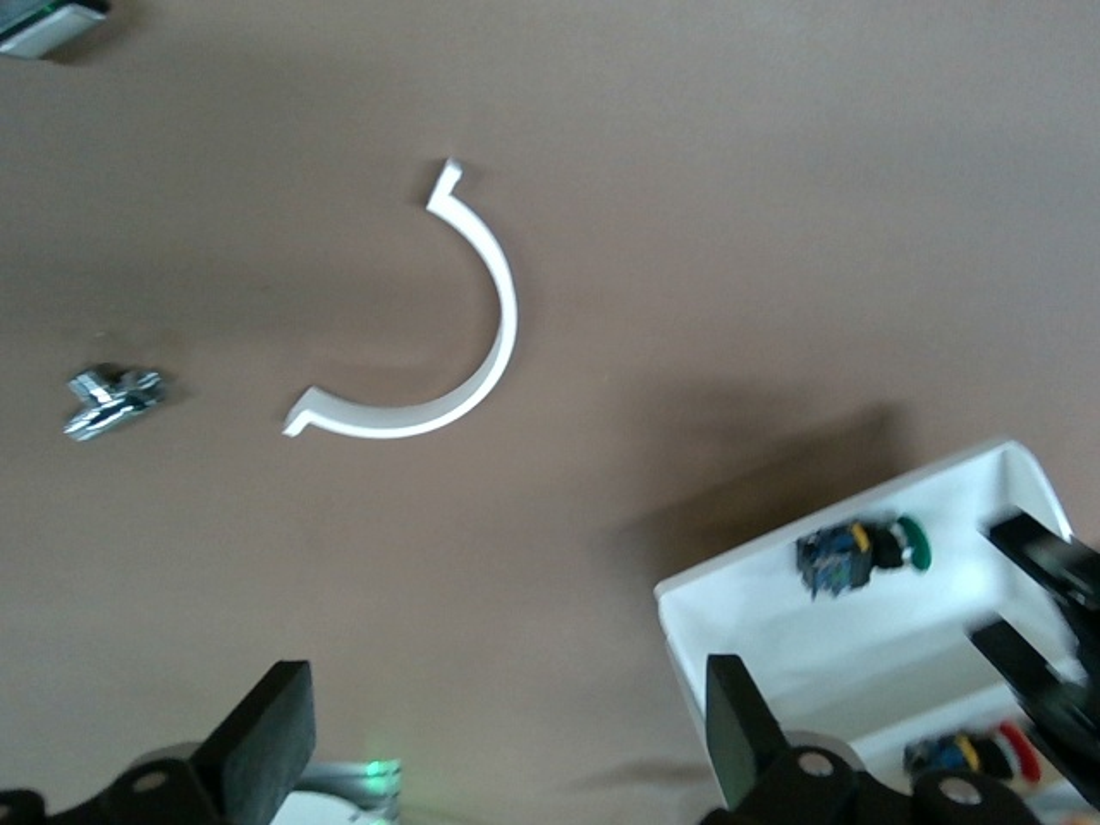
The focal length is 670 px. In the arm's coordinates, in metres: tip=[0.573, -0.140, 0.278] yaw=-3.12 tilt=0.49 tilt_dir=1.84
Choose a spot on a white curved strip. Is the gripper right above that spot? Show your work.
White curved strip: at (318, 408)
Going straight down, the gripper lands at: (473, 279)
Error right in the image ≈ -0.103 m
Error up in the image ≈ -0.070 m
Image right, in the arm's axes = (cos(yaw), sin(yaw)) = (cos(-3.12), sin(-3.12)) = (-1.000, -0.022)
Image up, in the arm's axes = (-sin(yaw), cos(yaw)) = (0.022, -1.000)
Move = error right × image right + error up × image up = -0.103 × (-1.000, -0.022) + (-0.070) × (0.022, -1.000) = (0.101, 0.072) m
Goal = tip + move = (0.573, -0.140) + (0.101, 0.072) = (0.674, -0.068) m
Distance to move = √(0.101² + 0.072²) = 0.124 m
Lined up (within 0.02 m)? 0.124 ≥ 0.02, so no
